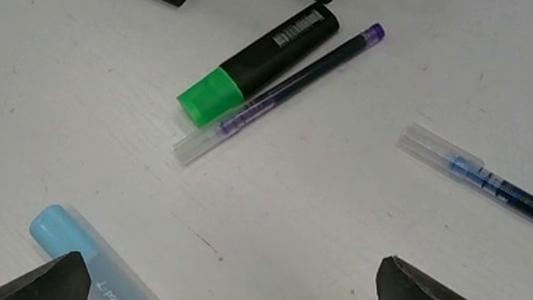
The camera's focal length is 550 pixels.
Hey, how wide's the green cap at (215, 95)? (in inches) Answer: That'd be about 1.3 in.
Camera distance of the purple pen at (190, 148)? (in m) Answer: Somewhere near 0.326 m.
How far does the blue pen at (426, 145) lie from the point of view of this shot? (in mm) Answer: Approximately 295 mm.
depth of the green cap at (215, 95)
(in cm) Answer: I'd estimate 31.8 cm.
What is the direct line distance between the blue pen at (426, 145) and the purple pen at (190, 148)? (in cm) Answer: They're about 13.5 cm apart.
